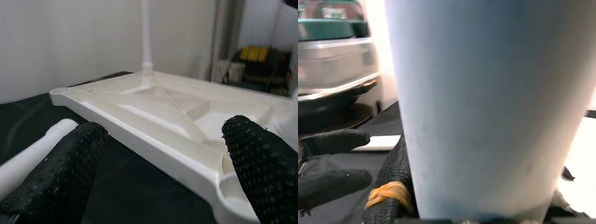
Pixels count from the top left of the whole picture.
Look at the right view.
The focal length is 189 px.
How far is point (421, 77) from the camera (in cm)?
4.5
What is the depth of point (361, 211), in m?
0.298
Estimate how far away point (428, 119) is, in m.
0.050
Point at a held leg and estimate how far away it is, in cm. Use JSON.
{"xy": [484, 103], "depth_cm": 4.3}
